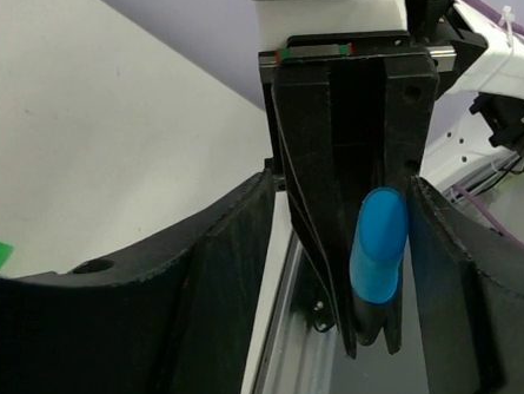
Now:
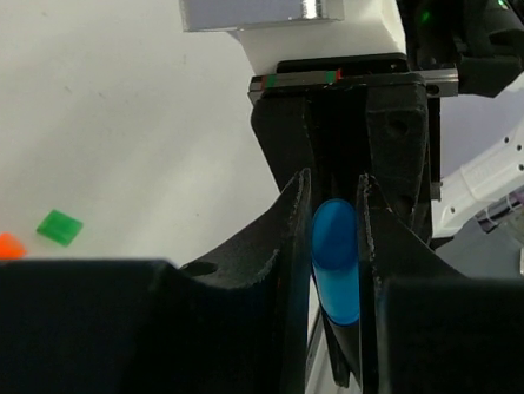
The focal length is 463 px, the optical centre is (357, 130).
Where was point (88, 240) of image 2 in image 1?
[22, 263]
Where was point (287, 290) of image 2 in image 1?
on the gripper
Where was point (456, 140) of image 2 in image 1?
hidden
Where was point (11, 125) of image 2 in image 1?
out of view
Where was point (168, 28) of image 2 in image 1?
[99, 40]
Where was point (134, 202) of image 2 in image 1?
[70, 220]
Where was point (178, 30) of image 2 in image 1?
[109, 41]
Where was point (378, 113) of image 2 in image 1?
moved
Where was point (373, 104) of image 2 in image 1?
moved
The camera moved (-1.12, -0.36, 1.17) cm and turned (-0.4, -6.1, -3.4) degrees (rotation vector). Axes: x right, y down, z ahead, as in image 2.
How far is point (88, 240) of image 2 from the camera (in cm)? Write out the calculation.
In image 1: (22, 263)
Lens distortion: too large to triangulate
Depth ≈ 46.6 cm
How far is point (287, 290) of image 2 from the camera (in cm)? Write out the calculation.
In image 1: it moves with the camera, so can't triangulate
Depth ≈ 7.5 cm
